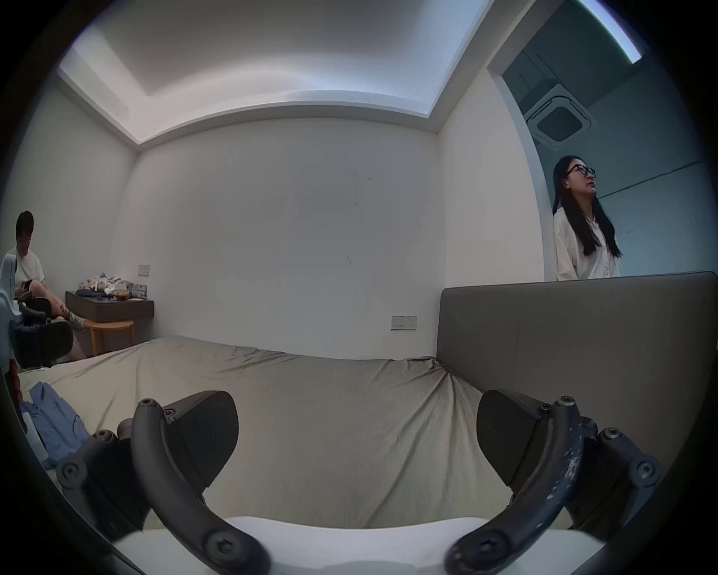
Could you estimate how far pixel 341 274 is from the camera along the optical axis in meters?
1.368

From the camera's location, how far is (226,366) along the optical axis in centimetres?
92.4

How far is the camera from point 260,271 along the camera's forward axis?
131.9 cm

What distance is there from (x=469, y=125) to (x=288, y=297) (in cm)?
166.8

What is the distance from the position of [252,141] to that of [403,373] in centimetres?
202.8

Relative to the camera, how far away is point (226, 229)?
130.1 centimetres

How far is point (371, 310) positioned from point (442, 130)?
162.0 cm

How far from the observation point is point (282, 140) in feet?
4.446

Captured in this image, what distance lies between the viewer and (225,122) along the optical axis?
4.157ft

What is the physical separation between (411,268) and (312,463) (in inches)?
49.24

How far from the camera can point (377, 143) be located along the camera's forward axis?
4.673 feet

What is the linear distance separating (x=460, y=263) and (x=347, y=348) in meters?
0.904

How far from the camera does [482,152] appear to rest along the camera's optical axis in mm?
928

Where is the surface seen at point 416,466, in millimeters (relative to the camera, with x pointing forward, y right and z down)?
(401, 144, 452)

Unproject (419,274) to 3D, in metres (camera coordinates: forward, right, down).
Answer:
(1.413, 0.414, -0.094)

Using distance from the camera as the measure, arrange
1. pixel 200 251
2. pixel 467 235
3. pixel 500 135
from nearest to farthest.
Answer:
pixel 500 135
pixel 467 235
pixel 200 251

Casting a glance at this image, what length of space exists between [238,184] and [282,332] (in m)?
1.153

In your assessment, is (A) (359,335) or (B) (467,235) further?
(A) (359,335)

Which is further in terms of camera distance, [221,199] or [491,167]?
[221,199]

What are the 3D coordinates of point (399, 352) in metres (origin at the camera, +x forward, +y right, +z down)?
(1.380, 0.273, 0.436)

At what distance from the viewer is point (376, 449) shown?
48.1 cm

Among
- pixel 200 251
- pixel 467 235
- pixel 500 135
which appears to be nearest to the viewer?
pixel 500 135

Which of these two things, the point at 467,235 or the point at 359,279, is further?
the point at 359,279
